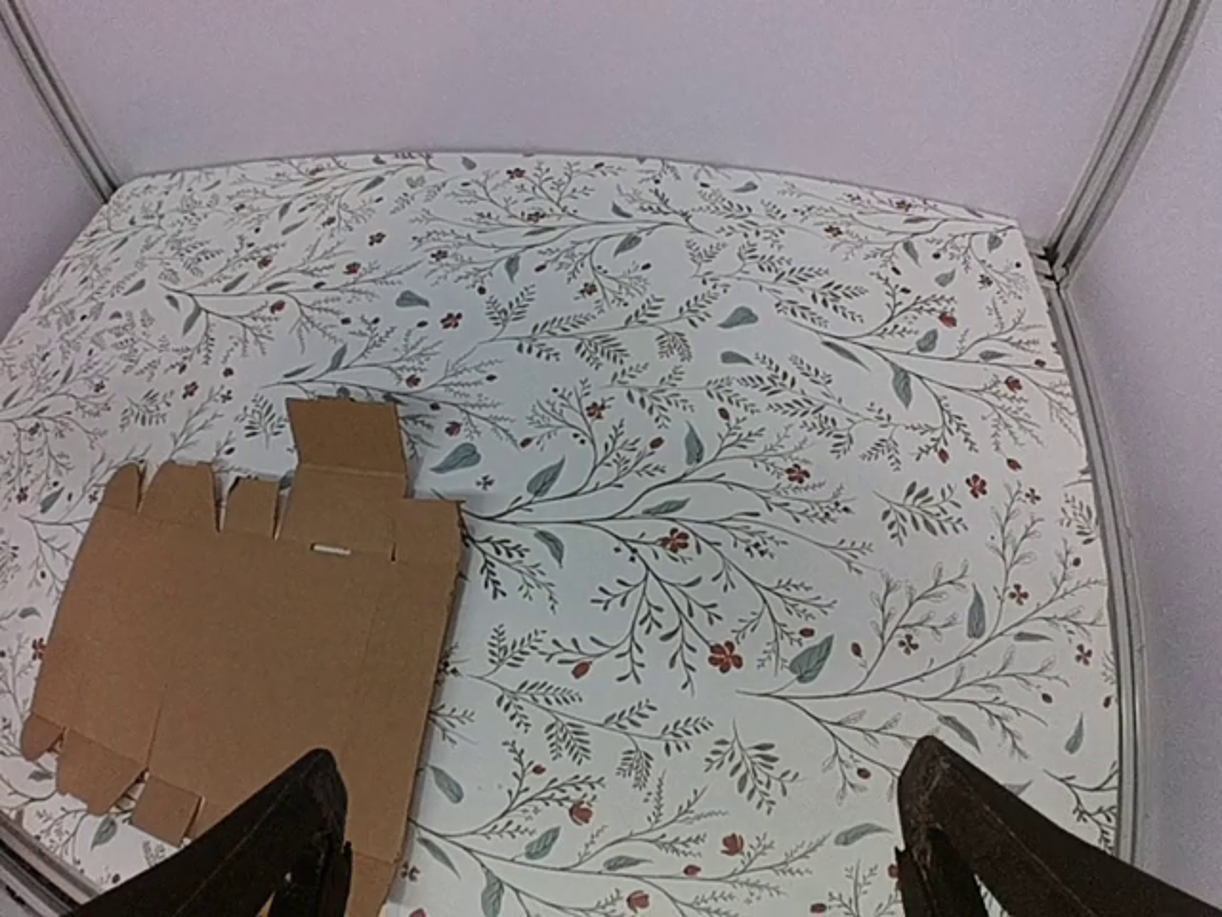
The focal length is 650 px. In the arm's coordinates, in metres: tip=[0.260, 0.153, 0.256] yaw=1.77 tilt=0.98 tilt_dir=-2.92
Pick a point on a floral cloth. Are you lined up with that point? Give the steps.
Floral cloth: at (749, 419)
Where the gripper would land if lowered vertically: (643, 804)
Gap right in the picture ≈ 0.079 m
Gap up in the picture ≈ 0.235 m
Picture right, in the arm's axes = (cos(yaw), sin(yaw)) = (cos(1.77), sin(1.77)) = (-0.198, 0.980)
Picture up, in the arm's axes = (-sin(yaw), cos(yaw)) = (-0.980, -0.198)
Move = gap right * picture right + gap up * picture up = 0.079 * (-0.198, 0.980) + 0.235 * (-0.980, -0.198) = (-0.246, 0.031) m
Target = tip + move = (0.260, 0.153) + (-0.246, 0.031) = (0.014, 0.184) m
Distance to move = sqrt((-0.246)^2 + 0.031^2) = 0.248 m
Lined up (within 0.02 m)? 0.248 >= 0.02, so no
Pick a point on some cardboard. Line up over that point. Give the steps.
Cardboard: at (239, 644)
Where the gripper would land if lowered vertically: (643, 804)
Gap right in the picture ≈ -0.251 m
Gap up in the picture ≈ 0.082 m
Picture right, in the arm's axes = (cos(yaw), sin(yaw)) = (cos(1.77), sin(1.77)) = (-0.198, 0.980)
Picture up, in the arm's axes = (-sin(yaw), cos(yaw)) = (-0.980, -0.198)
Move = gap right * picture right + gap up * picture up = -0.251 * (-0.198, 0.980) + 0.082 * (-0.980, -0.198) = (-0.031, -0.262) m
Target = tip + move = (0.260, 0.153) + (-0.031, -0.262) = (0.229, -0.109) m
Distance to move = sqrt((-0.031)^2 + (-0.262)^2) = 0.264 m
Already lined up (within 0.02 m)? 0.264 >= 0.02, so no
